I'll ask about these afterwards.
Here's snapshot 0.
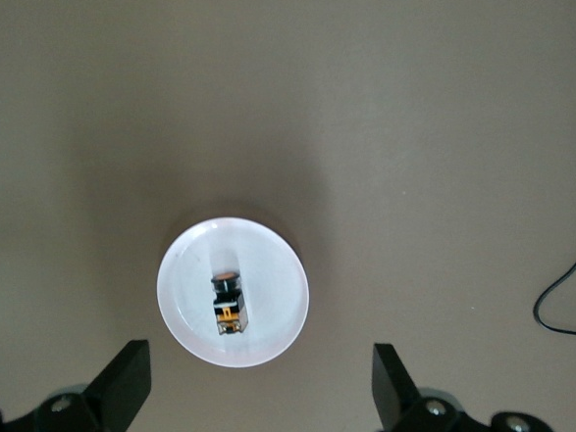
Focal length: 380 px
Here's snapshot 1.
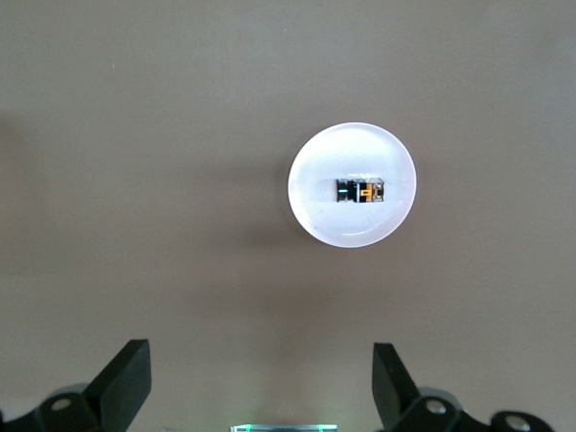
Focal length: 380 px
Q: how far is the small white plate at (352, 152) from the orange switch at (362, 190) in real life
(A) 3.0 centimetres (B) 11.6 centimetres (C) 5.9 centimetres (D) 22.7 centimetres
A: (C)
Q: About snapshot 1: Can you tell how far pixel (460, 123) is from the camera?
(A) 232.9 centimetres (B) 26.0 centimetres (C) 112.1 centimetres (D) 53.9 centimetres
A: (D)
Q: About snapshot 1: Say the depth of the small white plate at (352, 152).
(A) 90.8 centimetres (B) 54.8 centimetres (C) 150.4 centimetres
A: (B)
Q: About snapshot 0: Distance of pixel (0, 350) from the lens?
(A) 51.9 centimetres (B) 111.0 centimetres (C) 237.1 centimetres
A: (A)
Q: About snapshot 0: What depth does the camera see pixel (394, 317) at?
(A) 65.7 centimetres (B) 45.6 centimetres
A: (B)
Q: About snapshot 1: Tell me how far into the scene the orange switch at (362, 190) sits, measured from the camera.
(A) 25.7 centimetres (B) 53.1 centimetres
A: (B)
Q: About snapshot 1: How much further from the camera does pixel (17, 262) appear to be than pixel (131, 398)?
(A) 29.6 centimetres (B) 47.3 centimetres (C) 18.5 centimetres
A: (B)
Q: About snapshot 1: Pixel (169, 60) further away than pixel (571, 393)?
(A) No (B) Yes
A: (A)
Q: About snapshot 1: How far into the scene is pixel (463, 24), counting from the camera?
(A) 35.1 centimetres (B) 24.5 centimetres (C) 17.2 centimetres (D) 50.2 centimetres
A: (D)
